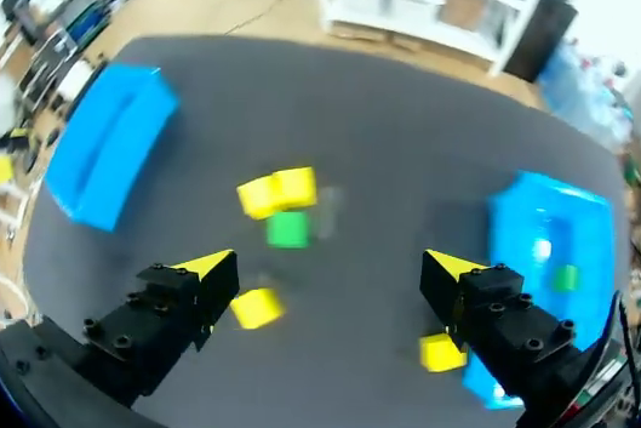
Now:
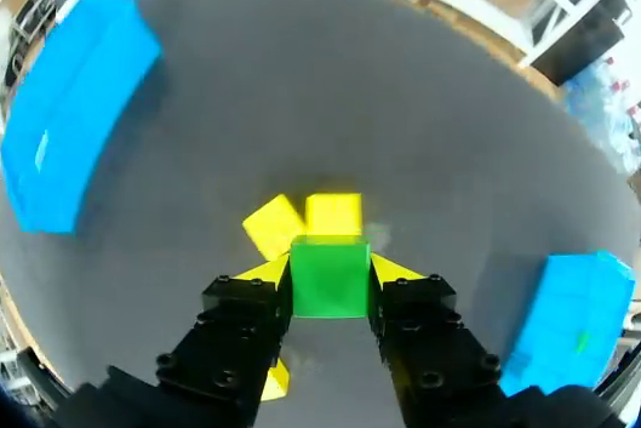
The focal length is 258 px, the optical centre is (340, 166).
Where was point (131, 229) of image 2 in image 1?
[164, 220]
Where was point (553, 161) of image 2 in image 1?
[473, 127]
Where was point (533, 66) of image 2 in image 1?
[504, 70]
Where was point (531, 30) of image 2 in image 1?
[493, 38]
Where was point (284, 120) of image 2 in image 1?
[262, 135]
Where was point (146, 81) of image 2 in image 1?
[169, 126]
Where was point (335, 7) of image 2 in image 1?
[288, 61]
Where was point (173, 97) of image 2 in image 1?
[190, 133]
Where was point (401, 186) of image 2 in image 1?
[340, 161]
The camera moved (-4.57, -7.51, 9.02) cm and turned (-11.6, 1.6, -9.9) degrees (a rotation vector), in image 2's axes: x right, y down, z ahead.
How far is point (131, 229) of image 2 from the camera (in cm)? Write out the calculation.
Match in image 1: (164, 220)
Lens distortion: too large to triangulate
Depth: about 15.5 cm
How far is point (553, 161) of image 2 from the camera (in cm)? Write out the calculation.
Match in image 1: (473, 127)
Lens distortion: too large to triangulate
Depth: about 19.7 cm
